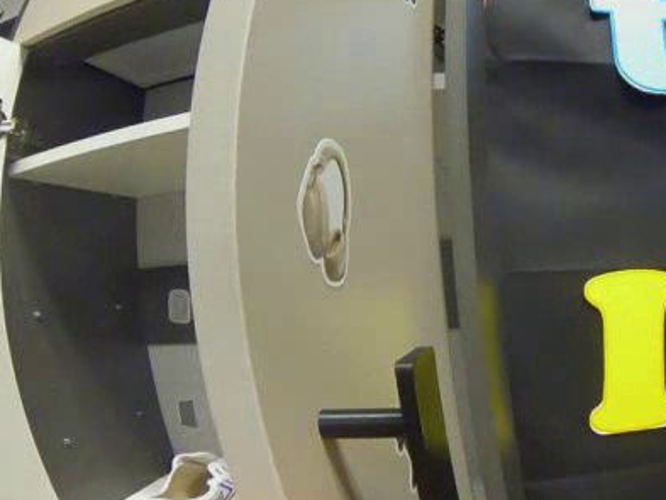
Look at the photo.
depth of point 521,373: 88.5 centimeters
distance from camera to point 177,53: 68.5 centimeters
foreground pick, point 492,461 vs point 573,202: point 492,461
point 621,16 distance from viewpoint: 85.7 centimeters
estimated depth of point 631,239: 84.8 centimeters
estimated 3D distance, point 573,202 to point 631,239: 13.1 centimeters
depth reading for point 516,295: 88.9 centimeters
